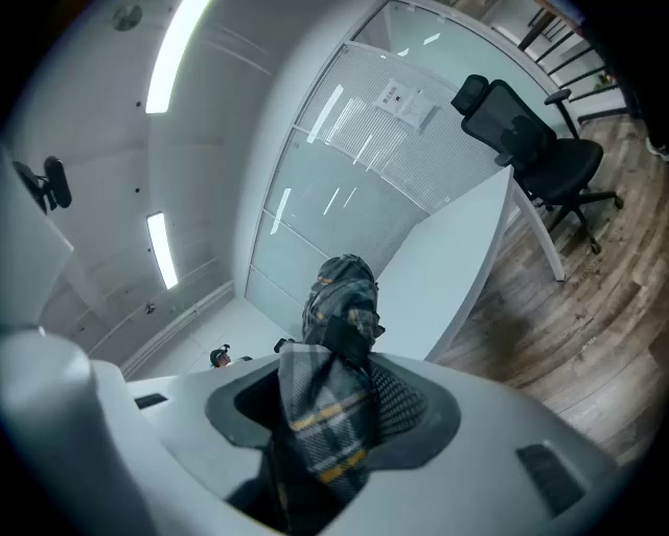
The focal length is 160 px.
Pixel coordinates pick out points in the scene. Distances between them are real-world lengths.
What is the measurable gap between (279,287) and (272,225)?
98.7cm

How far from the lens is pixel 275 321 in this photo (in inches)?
116.21

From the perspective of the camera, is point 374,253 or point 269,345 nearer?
point 374,253

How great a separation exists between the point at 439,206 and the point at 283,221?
1732mm

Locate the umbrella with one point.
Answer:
[340,313]

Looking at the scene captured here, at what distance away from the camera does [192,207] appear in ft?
6.104

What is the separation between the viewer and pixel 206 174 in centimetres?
176.1

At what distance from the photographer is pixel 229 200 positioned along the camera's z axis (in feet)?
6.487

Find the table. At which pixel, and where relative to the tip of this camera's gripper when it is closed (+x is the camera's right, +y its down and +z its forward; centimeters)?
(448, 262), offset (48.3, -8.5, 47.3)

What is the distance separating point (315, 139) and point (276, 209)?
0.934 m

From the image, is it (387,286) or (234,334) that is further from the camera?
(234,334)

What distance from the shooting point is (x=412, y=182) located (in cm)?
124.7

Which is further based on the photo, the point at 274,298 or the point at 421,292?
the point at 274,298

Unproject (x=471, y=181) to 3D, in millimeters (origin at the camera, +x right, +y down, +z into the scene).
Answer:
(1214, -783, 1034)

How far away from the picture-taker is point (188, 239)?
6.715ft

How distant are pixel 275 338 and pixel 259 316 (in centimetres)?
54.2

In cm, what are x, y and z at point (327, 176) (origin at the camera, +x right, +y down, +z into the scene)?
(-7.6, -95.4, 147.7)

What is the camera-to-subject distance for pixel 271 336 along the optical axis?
2.784m

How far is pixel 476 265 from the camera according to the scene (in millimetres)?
428
